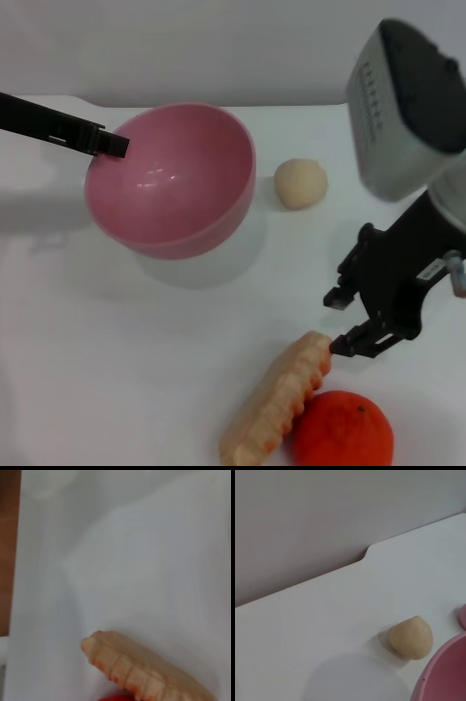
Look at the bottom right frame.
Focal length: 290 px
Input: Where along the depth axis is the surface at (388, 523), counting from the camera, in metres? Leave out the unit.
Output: 0.53
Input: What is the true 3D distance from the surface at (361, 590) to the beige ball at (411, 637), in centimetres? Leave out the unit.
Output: 12
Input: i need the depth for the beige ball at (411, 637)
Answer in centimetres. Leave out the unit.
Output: 37
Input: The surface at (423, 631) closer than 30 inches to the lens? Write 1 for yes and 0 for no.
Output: 1
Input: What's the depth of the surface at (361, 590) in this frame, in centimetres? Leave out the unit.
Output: 46
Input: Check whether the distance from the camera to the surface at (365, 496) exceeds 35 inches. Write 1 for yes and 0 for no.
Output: 0
